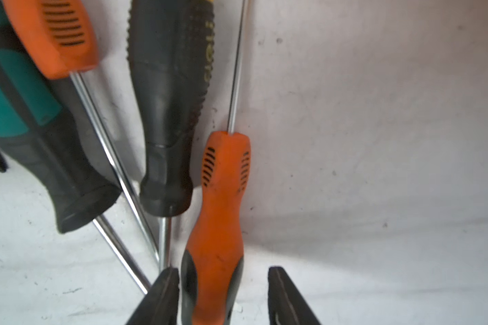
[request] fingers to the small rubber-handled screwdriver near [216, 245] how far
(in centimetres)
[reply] 2.0 cm.
